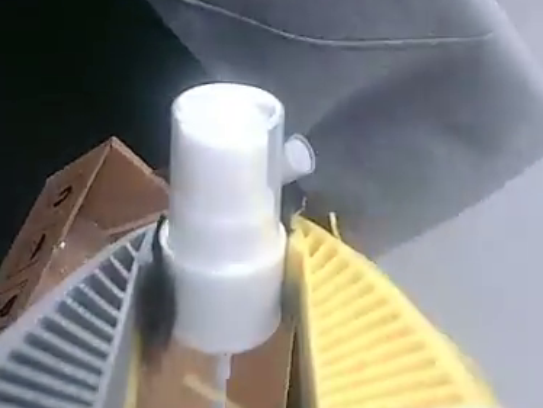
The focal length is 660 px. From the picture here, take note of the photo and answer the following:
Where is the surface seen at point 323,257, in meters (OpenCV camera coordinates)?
(0.009, 0.009, 0.117)

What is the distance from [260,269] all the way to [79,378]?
3.8 centimetres

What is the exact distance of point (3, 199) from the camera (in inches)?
12.76

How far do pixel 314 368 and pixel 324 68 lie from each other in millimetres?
386

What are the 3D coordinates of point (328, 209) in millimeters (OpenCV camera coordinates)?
(52, 5, 597)

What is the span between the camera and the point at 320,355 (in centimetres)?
9.8

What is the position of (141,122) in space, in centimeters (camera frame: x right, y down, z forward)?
(-8.5, -5.3, 42.7)

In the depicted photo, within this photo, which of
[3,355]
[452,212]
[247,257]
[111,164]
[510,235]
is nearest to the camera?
[3,355]

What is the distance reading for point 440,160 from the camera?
1.781 ft

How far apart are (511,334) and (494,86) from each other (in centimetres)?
48.9

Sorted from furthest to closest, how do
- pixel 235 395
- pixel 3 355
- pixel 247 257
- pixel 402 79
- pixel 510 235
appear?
1. pixel 510 235
2. pixel 402 79
3. pixel 235 395
4. pixel 247 257
5. pixel 3 355

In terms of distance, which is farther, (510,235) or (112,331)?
(510,235)

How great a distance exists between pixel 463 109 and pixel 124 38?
0.835 feet

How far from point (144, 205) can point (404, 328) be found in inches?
10.06

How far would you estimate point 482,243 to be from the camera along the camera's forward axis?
2.951 ft

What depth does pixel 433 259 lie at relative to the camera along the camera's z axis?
3.095 ft

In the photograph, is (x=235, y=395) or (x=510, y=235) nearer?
(x=235, y=395)

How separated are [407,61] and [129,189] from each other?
219mm

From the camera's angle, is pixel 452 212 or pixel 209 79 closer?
pixel 209 79

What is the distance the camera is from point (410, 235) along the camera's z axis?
62.5cm

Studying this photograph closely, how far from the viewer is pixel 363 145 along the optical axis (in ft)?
1.778

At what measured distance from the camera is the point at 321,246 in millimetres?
121

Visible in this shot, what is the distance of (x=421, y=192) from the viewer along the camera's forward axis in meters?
0.572
